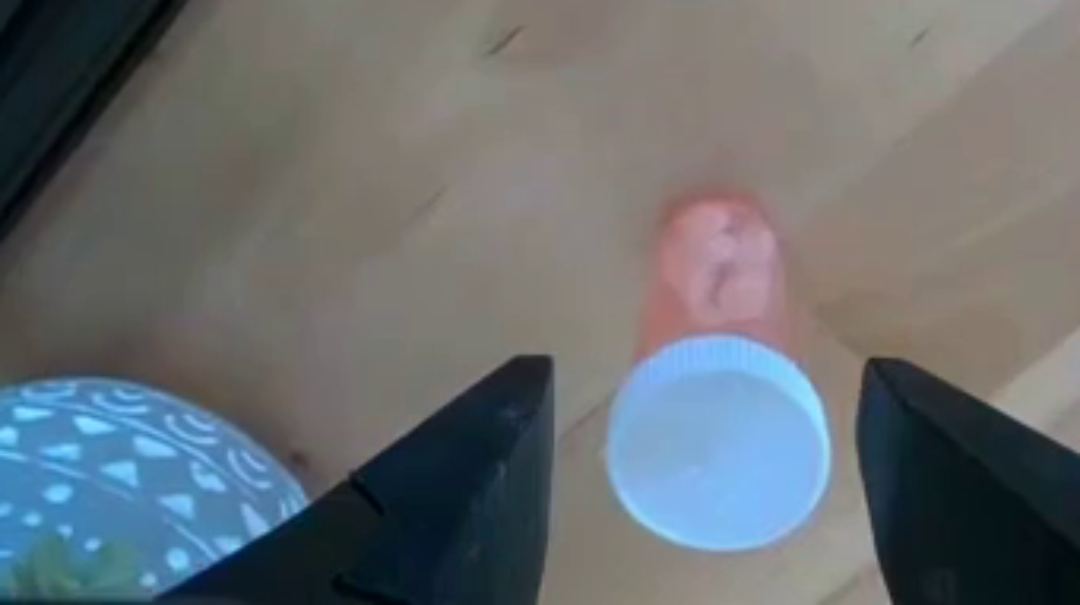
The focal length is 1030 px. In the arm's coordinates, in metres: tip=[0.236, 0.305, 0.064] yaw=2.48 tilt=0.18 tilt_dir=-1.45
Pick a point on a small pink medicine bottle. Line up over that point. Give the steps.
Small pink medicine bottle: at (717, 451)
Spot straight below the gripper: (712, 397)
Error right in the image ≈ 0.001 m
Error up in the image ≈ -0.006 m
Image right, in the arm's axes = (cos(yaw), sin(yaw)) = (cos(2.48), sin(2.48)) = (-0.789, 0.614)
Image up, in the arm's axes = (-sin(yaw), cos(yaw)) = (-0.614, -0.789)
Move = error right * image right + error up * image up = 0.001 * (-0.789, 0.614) + (-0.006) * (-0.614, -0.789) = (0.003, 0.005) m
Target = tip + move = (0.236, 0.305) + (0.003, 0.005) = (0.239, 0.310) m
Distance to move = sqrt(0.003^2 + 0.005^2) = 0.006 m
Already lined up (within 0.02 m)? 0.006 < 0.02, so yes
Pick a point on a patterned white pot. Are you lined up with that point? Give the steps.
Patterned white pot: at (90, 460)
Spot straight below the gripper: (712, 397)
Error right in the image ≈ -0.095 m
Error up in the image ≈ -0.023 m
Image right, in the arm's axes = (cos(yaw), sin(yaw)) = (cos(2.48), sin(2.48)) = (-0.789, 0.614)
Image up, in the arm's axes = (-sin(yaw), cos(yaw)) = (-0.614, -0.789)
Move = error right * image right + error up * image up = -0.095 * (-0.789, 0.614) + (-0.023) * (-0.614, -0.789) = (0.089, -0.040) m
Target = tip + move = (0.236, 0.305) + (0.089, -0.040) = (0.325, 0.265) m
Distance to move = sqrt(0.089^2 + (-0.040)^2) = 0.098 m
Lined up (within 0.02 m)? 0.098 >= 0.02, so no
